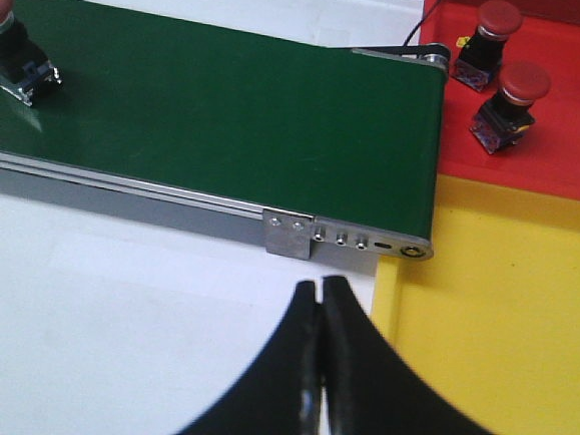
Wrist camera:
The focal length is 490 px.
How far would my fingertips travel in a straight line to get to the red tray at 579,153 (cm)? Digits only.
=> 39.9
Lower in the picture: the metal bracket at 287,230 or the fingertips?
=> the fingertips
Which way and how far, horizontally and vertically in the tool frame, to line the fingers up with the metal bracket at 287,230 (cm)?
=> left by 2.4, down by 7.7
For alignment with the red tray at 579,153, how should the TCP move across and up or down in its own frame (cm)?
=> right by 22.6, down by 5.9
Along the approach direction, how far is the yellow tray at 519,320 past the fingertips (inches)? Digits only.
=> 8.1
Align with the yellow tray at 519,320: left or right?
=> right
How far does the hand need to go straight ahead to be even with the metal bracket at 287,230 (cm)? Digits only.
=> 20.5
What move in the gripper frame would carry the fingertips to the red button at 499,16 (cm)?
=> right by 14.5, up by 5.5, forward by 33.7
